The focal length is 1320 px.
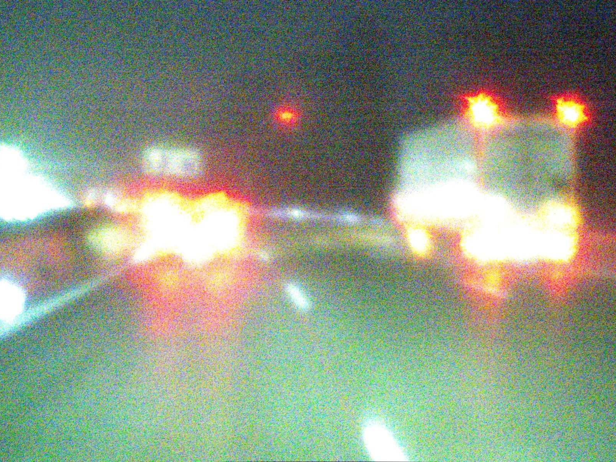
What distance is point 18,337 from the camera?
1600 cm

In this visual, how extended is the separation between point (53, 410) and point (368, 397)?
2467mm

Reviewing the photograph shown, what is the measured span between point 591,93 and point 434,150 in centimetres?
407

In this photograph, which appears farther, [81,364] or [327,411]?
[81,364]

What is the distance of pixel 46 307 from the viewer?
65.5 ft

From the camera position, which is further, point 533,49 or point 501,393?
point 533,49

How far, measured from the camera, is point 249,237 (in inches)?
1261

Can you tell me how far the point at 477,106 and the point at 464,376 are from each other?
20439mm

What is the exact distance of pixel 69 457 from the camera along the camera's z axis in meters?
8.10

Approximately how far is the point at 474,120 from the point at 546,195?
8.25 feet

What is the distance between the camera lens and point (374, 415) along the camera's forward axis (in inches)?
382

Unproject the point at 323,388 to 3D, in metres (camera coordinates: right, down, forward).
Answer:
(0.13, 1.33, 11.24)

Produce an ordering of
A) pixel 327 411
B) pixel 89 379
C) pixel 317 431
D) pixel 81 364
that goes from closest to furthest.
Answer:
pixel 317 431 → pixel 327 411 → pixel 89 379 → pixel 81 364

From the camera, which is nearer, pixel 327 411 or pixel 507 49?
pixel 327 411

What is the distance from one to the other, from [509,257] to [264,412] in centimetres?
2284

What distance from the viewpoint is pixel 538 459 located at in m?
8.12

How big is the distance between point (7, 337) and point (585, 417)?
27.1 ft

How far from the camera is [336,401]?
10.6 metres

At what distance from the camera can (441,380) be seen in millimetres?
11826

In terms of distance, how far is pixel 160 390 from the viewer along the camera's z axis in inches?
432

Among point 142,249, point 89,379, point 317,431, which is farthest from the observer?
point 142,249

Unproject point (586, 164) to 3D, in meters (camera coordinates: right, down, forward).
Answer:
(6.80, -1.62, 32.18)

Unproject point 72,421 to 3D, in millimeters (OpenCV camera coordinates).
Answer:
(-1707, 1374, 9578)
